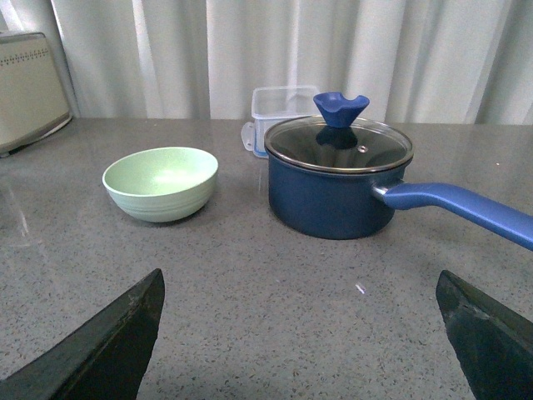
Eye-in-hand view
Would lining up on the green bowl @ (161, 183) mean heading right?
no
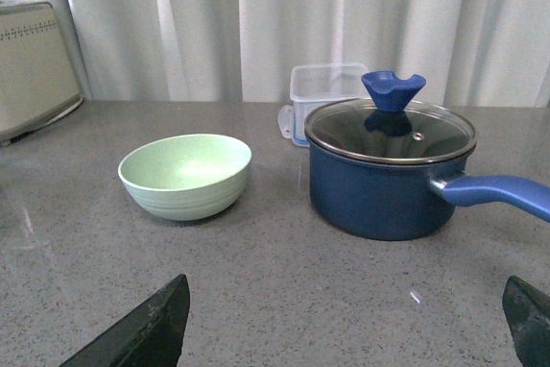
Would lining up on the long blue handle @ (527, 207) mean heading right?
yes
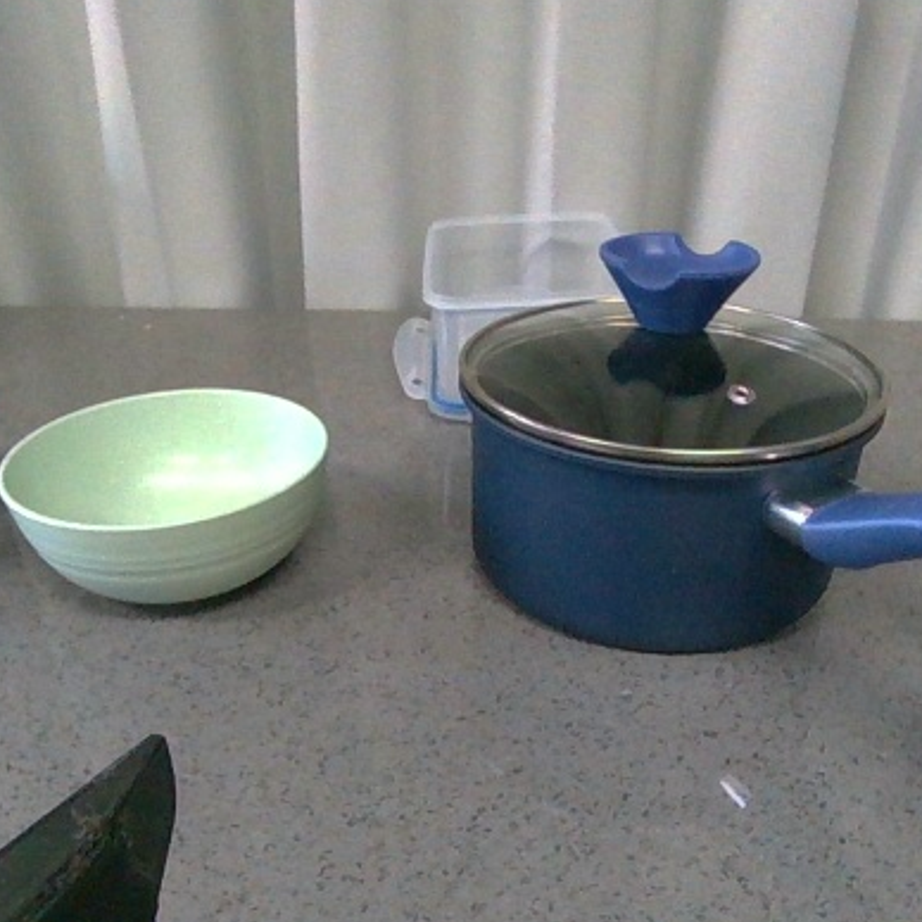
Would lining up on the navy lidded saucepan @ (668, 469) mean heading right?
yes
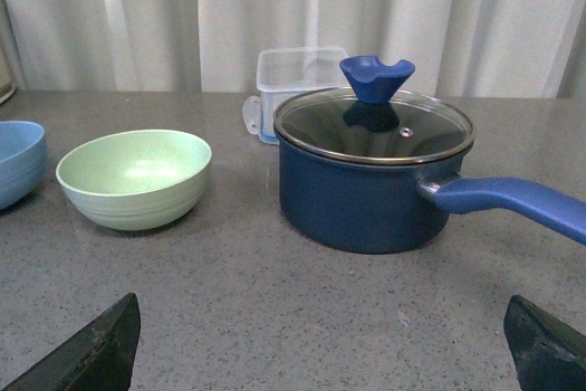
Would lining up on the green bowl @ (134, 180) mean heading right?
no
